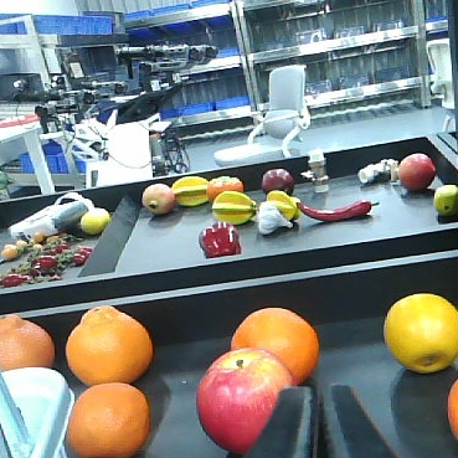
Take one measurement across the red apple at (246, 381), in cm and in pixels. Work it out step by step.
Actual size: about 9.3 cm
Opposite edges: (211, 437), (266, 351)
Size in pixels = sqrt((266 - 211)^2 + (437 - 351)^2) = 102 px
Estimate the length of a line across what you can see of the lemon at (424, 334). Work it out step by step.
Actual size: about 8.5 cm
Opposite edges: (424, 293), (424, 372)
Size in pixels = 372 - 293 = 79 px
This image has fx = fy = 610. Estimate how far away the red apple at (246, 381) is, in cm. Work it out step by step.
Distance = focal length * actual size / size in pixels = 610 * 9.3 / 102 = 55.6 cm
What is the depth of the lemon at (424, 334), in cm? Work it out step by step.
Distance = focal length * actual size / size in pixels = 610 * 8.5 / 79 = 65.6 cm
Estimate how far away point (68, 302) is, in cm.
92.4
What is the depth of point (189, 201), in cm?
153.4
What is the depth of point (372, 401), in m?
0.635
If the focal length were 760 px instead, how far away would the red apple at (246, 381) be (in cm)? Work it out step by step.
Distance = focal length * actual size / size in pixels = 760 * 9.3 / 102 = 69.3 cm
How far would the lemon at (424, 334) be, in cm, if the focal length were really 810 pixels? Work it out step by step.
Distance = focal length * actual size / size in pixels = 810 * 8.5 / 79 = 87.2 cm
